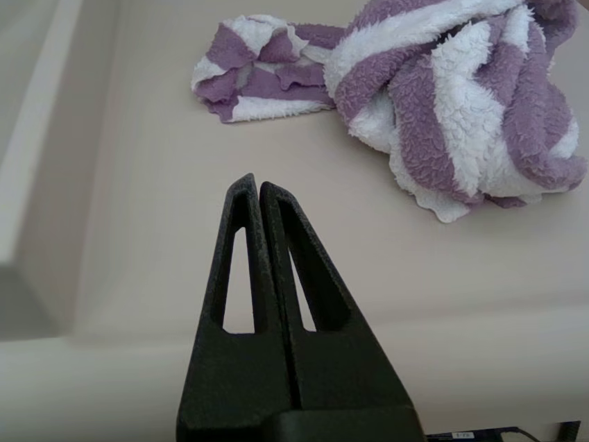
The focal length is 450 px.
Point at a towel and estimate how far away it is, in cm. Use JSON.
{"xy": [436, 78], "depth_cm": 19.9}
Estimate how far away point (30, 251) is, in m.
0.17
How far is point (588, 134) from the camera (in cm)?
26.3
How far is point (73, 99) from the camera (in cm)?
24.0
